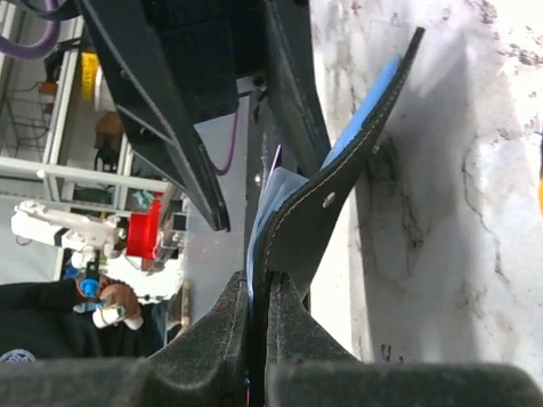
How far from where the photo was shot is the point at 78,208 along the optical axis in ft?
7.72

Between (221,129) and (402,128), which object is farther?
(221,129)

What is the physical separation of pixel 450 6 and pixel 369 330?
157 millimetres

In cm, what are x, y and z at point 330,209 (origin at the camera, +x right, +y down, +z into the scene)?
(2.1, 0.2, 15.7)

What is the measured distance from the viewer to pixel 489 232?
6.25 inches

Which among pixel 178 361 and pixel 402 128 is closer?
pixel 178 361

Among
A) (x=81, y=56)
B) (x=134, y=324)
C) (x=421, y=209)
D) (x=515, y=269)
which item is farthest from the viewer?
(x=81, y=56)

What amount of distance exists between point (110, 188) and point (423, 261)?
2492 millimetres

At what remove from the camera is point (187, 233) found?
82.2 centimetres

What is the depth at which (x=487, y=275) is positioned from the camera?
15.6cm

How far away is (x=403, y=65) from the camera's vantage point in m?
0.16

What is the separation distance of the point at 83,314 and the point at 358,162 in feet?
3.84

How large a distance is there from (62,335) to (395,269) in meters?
1.09

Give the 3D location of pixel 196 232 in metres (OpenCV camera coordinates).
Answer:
(-0.121, 0.047, 0.732)

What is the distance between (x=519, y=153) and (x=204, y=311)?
0.50 m

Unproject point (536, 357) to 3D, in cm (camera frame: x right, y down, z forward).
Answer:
(8.2, 4.8, 13.3)

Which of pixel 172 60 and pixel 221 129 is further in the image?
pixel 221 129

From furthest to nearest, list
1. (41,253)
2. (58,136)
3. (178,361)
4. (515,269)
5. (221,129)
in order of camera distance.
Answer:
(41,253)
(58,136)
(221,129)
(515,269)
(178,361)

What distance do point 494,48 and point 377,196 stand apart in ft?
0.30

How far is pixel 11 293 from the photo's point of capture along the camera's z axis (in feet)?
3.82

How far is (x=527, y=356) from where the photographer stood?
0.14 m

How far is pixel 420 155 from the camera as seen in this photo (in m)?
0.20

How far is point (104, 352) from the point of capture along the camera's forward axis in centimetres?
110.3
